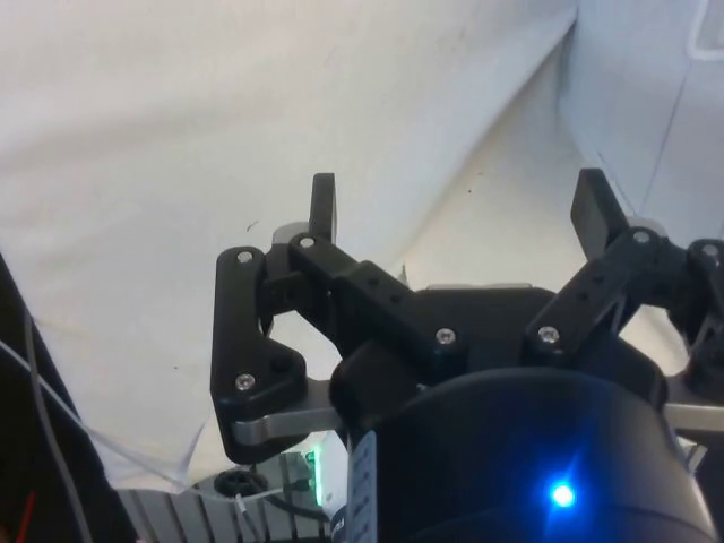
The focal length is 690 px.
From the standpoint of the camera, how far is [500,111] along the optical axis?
536 mm

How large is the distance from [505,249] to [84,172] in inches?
15.17

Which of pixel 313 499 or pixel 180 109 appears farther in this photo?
pixel 313 499

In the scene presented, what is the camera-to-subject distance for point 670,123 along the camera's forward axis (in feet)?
1.25

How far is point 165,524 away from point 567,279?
26.72 inches

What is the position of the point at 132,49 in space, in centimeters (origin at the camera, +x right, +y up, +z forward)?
(-17.0, 17.3, 51.1)

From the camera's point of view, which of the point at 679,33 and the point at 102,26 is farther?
the point at 102,26

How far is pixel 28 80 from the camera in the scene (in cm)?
52.3

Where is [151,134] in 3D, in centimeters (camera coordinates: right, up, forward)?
(-17.2, 12.1, 56.0)

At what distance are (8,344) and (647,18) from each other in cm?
79.7

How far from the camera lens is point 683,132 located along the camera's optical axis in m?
0.36

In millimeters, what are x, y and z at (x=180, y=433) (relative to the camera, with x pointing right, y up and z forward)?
(-225, -183, 846)

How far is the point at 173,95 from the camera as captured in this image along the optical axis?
0.54 meters

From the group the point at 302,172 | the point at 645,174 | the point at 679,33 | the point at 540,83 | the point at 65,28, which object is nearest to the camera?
the point at 679,33

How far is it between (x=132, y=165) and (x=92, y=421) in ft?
1.25

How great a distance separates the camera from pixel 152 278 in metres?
0.67

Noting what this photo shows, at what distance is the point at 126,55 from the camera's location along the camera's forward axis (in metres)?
0.51

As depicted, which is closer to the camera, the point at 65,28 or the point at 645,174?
the point at 645,174

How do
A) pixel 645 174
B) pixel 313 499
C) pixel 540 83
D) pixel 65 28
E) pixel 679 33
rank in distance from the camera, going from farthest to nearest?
1. pixel 313 499
2. pixel 540 83
3. pixel 65 28
4. pixel 645 174
5. pixel 679 33

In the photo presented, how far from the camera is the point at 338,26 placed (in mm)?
509

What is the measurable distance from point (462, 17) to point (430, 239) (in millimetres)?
208

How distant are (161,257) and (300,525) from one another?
542 millimetres

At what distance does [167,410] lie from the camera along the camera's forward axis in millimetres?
813
